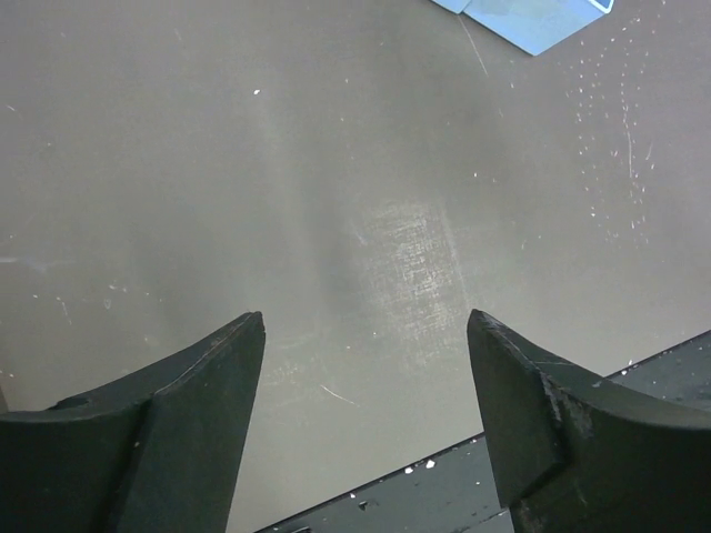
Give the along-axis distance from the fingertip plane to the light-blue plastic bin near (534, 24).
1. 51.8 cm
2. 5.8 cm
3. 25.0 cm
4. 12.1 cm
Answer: 3
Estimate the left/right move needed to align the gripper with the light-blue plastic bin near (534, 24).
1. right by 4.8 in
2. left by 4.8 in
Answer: 1
